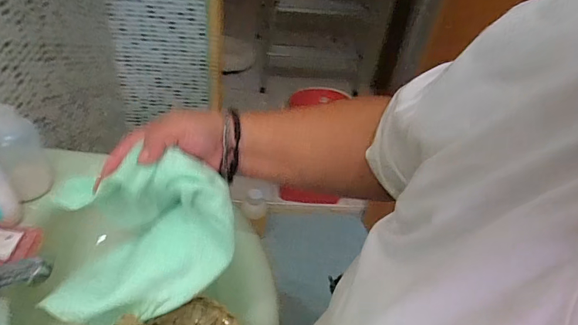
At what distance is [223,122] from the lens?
0.371m

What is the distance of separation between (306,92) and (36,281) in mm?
1094

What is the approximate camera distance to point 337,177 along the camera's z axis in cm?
40.6

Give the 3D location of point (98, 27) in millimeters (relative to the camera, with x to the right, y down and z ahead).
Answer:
(-464, -325, 960)

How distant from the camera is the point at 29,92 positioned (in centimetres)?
62.8

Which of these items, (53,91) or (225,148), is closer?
(225,148)

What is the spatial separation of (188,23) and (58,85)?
424 millimetres

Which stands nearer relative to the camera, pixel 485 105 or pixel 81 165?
pixel 485 105

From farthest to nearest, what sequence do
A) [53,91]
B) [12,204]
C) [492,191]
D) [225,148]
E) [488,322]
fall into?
[53,91] → [12,204] → [225,148] → [492,191] → [488,322]

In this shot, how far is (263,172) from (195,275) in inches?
4.54

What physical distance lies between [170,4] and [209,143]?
0.786 metres

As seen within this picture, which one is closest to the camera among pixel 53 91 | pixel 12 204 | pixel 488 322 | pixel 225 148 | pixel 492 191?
pixel 488 322

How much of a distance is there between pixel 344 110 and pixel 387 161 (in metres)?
0.086

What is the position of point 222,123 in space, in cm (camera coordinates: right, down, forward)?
(-6.2, -3.6, 37.0)

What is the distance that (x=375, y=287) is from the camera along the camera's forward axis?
0.221 metres

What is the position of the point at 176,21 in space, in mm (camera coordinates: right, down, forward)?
(-295, -365, 1041)

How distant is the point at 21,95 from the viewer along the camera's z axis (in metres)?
0.607

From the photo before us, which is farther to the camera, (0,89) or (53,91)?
(53,91)

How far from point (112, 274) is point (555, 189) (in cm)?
34.9

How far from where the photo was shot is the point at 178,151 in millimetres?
349

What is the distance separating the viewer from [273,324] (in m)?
0.443

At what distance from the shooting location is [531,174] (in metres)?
0.187

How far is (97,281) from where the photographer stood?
36.4cm
